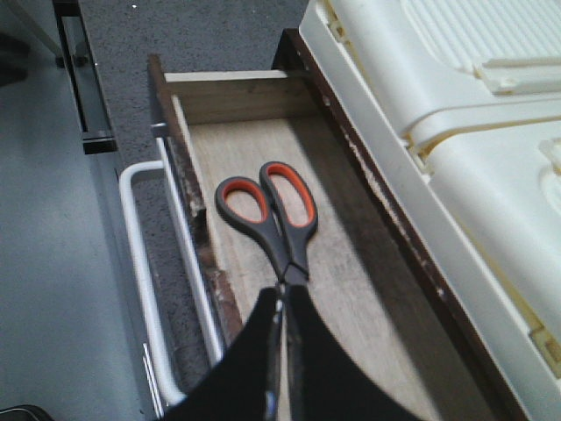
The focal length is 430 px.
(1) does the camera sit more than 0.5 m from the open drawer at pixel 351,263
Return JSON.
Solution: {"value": false}
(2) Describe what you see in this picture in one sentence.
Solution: A pair of scissors with dark handles and orange-red inner rings lies in an open wooden drawer, with your dark gripper at the bottom of the view.
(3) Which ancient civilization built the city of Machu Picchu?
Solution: The Inca built Machu Picchu.
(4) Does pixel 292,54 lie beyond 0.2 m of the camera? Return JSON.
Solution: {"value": true}
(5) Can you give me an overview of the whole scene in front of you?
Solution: You are looking down at an open wooden drawer that holds a pair of dark scissors with orange-red rings inside the handles. A white, ridged plastic object is at the upper right, and a grey surface and a pale metal handle are on the left. Your dark gripper reaches in from the bottom.
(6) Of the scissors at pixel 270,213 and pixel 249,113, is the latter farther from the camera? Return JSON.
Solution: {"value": true}
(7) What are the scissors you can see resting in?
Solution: The scissors are resting in an open wooden drawer.
